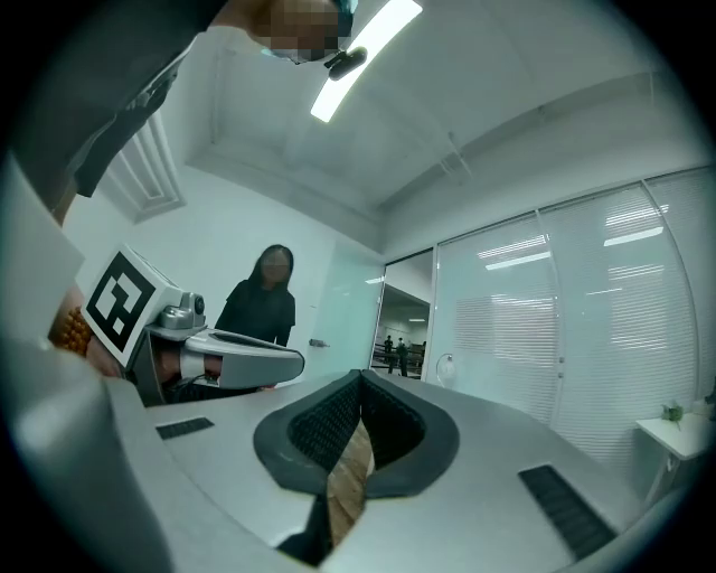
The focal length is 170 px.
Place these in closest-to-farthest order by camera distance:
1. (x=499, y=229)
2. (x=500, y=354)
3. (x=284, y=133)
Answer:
(x=500, y=354), (x=499, y=229), (x=284, y=133)

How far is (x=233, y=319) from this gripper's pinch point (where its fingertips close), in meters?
0.96

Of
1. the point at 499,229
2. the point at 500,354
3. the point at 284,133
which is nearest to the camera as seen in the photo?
the point at 500,354

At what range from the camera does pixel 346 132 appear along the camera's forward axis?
148.9 cm

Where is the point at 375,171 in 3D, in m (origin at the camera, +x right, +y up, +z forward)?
(0.207, 1.460, 1.948)

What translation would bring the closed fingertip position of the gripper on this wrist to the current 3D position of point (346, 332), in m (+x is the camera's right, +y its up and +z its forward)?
(-0.148, -0.522, 1.847)

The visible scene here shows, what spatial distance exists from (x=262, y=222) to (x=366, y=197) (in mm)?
1554

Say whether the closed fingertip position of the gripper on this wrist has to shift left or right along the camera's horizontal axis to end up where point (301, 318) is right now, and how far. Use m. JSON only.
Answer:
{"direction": "left", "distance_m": 0.595}

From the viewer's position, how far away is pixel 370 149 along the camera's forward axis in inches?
65.40

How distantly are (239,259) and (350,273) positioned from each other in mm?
1224

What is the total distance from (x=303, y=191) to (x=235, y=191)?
827 millimetres

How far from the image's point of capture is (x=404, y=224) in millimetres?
2237

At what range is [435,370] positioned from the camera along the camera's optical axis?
1291 millimetres

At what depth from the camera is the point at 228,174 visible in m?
1.47

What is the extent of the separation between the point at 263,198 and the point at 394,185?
1668 mm

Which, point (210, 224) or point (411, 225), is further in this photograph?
point (411, 225)

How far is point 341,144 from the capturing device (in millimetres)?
1641

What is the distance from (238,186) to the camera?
1.43 meters

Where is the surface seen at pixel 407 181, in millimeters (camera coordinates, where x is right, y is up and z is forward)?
(645, 1368, 2007)

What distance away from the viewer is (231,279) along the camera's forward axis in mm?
1371

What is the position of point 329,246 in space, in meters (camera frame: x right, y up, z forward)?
(-0.349, 0.441, 1.932)

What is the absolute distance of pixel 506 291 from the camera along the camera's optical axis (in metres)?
1.00

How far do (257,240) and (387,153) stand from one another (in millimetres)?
1739

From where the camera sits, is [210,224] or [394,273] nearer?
[210,224]

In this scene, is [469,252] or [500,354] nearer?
[500,354]

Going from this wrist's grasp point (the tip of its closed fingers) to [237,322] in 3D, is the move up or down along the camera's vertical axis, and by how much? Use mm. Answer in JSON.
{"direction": "down", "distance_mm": 154}

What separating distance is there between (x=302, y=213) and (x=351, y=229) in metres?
0.73
